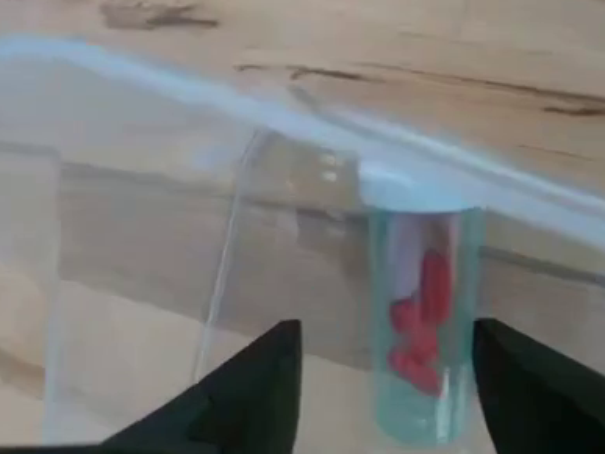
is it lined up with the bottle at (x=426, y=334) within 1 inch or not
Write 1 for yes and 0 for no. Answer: 1
